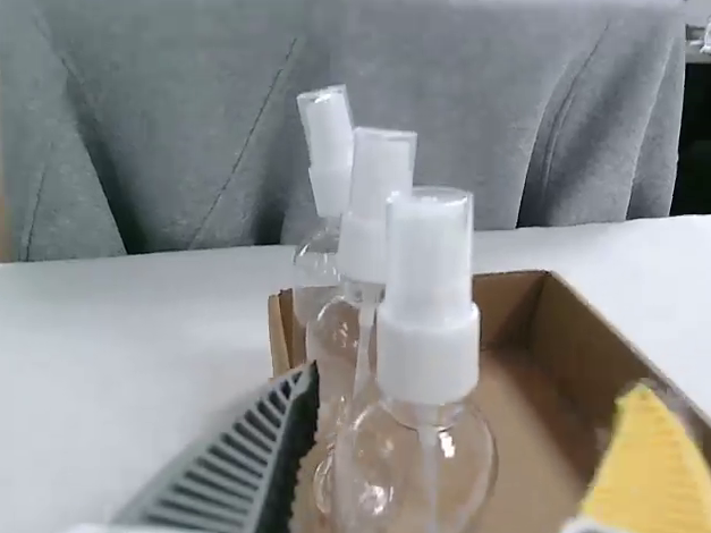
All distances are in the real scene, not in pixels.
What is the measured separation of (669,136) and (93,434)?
0.476m

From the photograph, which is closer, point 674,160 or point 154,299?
point 154,299

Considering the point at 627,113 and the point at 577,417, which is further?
the point at 627,113

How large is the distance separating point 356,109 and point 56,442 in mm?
258

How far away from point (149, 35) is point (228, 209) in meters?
0.127

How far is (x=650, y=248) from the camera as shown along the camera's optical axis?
422 mm

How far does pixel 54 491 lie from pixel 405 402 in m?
0.182

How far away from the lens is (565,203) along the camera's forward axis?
44.4 cm

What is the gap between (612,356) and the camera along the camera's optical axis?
0.238 metres

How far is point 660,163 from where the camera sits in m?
0.447

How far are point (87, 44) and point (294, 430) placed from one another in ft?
1.014

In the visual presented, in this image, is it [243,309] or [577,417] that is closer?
[577,417]

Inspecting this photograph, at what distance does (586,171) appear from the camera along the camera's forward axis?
430 mm

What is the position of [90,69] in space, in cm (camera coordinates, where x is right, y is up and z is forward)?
(-16.7, 12.4, 32.6)

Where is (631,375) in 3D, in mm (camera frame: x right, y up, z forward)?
(123, -49, 228)

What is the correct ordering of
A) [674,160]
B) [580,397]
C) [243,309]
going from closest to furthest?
1. [580,397]
2. [243,309]
3. [674,160]

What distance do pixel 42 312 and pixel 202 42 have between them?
0.198 meters

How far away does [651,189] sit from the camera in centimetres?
45.9

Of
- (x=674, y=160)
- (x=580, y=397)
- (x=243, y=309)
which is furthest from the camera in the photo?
(x=674, y=160)

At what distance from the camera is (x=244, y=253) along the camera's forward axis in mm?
399

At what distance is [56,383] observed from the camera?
10.88 inches

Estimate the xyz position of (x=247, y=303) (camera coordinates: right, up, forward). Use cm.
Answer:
(-7.2, -2.5, 34.3)

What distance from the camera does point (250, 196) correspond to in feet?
1.283
